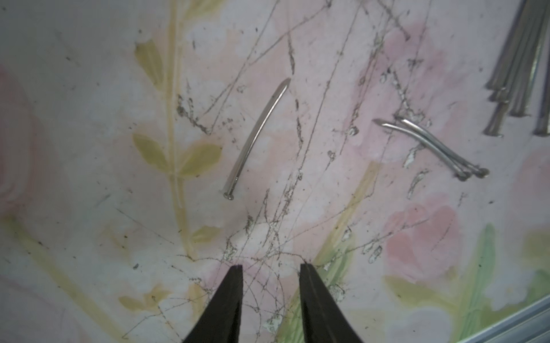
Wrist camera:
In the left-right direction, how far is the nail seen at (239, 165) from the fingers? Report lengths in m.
0.020 m to the left

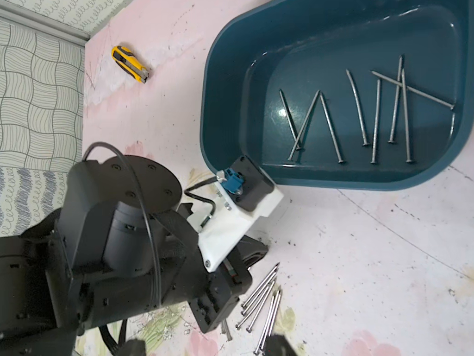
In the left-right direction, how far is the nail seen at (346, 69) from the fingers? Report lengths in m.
0.141 m to the right

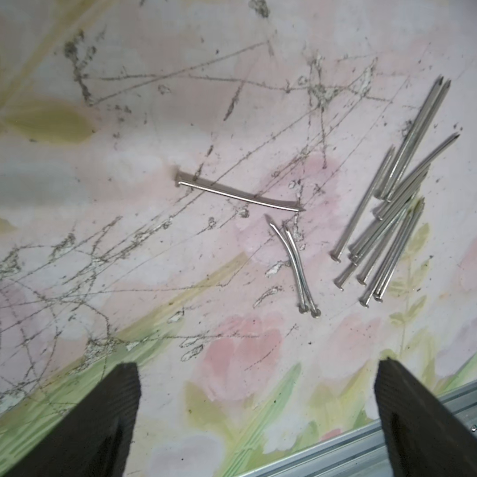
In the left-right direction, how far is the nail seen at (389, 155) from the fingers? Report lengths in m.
0.081 m to the right

